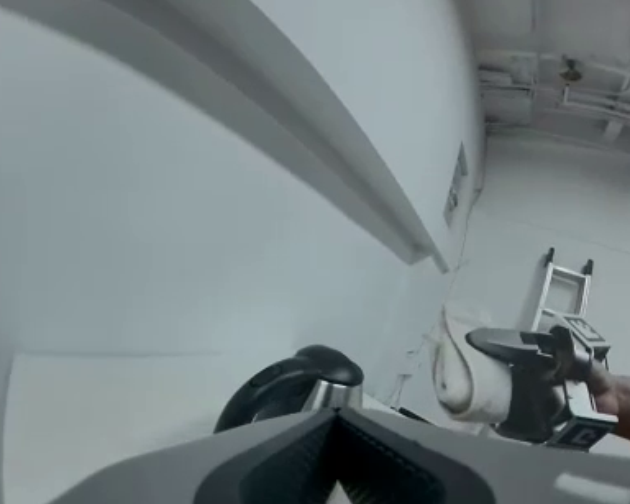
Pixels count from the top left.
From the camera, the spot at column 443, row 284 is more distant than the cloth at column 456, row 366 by 176.8cm.
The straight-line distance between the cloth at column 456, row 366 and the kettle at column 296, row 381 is 16.8cm.
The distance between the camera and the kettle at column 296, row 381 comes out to 23.6cm.
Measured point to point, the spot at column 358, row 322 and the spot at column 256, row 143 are 95.1cm apart.
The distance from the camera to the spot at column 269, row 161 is 63.1cm.
